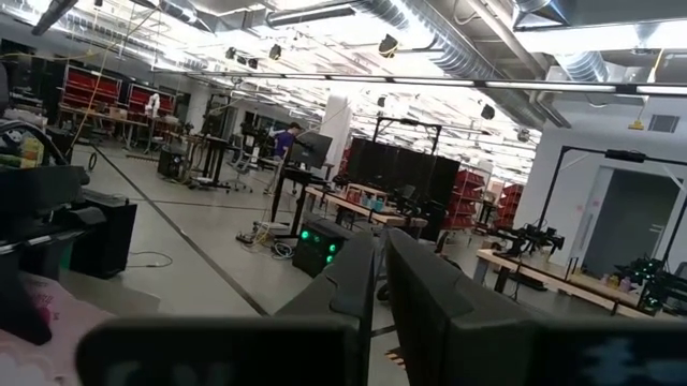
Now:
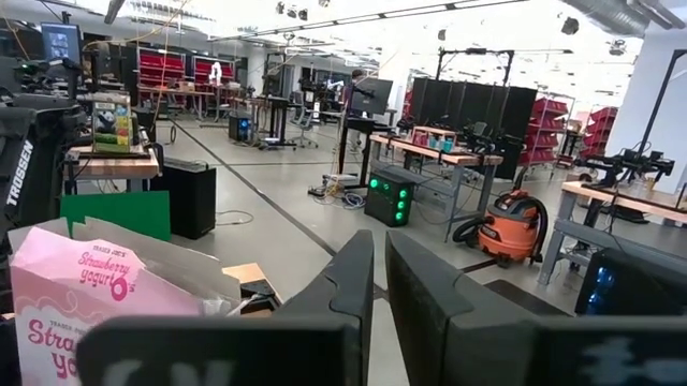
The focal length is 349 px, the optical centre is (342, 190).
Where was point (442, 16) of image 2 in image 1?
[382, 86]
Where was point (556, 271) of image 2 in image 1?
hidden
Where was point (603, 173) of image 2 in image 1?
[510, 243]
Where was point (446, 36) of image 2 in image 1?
[384, 104]
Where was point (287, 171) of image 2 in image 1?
[216, 213]
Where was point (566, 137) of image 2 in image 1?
[483, 207]
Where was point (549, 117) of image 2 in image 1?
[469, 187]
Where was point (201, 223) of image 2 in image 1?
[108, 263]
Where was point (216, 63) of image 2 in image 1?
[155, 95]
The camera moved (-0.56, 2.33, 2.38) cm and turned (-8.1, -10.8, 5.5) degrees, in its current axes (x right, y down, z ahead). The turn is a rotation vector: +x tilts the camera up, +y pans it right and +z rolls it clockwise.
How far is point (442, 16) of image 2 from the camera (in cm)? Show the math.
Same point in image 1: (382, 86)
Lens distortion: small
Corrected for the turn = (382, 86) rotated by (8.1, 10.8, -5.5) degrees = (441, 17)
Shift in x = 441 - 442 = -1 px, too small to triangulate
Depth by eye ≈ 512.9 cm
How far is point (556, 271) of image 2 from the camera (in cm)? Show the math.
Same point in image 1: hidden, so can't triangulate
Depth by eye ≈ 289.5 cm
